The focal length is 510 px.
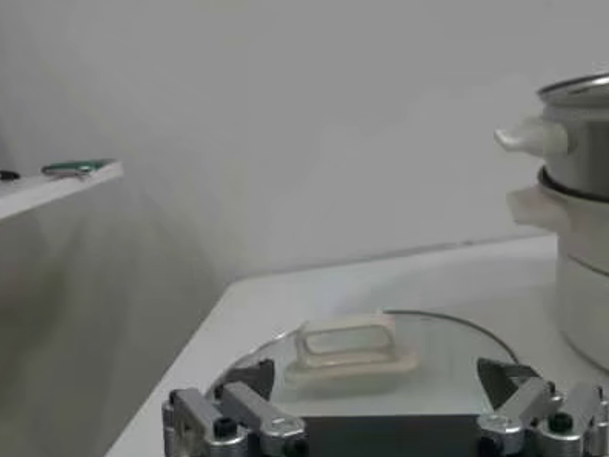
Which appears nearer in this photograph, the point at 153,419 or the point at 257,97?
the point at 153,419

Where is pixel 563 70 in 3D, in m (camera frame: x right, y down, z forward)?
(0.341, -0.209, 0.642)

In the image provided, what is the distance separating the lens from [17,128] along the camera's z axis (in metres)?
0.782

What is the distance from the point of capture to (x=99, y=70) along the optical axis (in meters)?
0.740

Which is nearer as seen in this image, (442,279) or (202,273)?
(442,279)

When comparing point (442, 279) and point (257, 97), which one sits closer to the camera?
point (442, 279)

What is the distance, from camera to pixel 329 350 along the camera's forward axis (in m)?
0.444

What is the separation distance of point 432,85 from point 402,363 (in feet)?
1.359

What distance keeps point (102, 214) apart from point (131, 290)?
12.6 centimetres

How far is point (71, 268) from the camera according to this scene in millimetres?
834

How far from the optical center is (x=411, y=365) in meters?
0.405

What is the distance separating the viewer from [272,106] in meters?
0.716

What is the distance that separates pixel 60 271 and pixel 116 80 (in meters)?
0.317

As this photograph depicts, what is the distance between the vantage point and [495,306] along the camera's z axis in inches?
20.77

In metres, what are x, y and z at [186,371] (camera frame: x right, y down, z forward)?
(-0.123, 0.151, 0.541)

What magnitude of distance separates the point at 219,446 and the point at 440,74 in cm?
61.8

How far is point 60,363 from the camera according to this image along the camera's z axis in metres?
0.888
